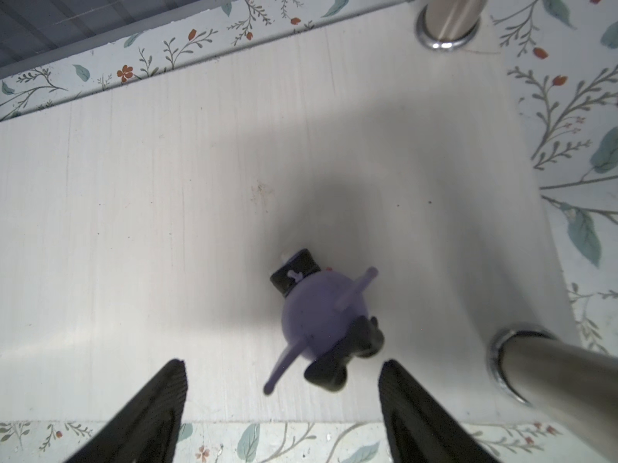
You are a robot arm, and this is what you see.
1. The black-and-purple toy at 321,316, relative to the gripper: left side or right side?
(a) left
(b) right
(b)
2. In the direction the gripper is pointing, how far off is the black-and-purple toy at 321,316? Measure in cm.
1.1 cm.
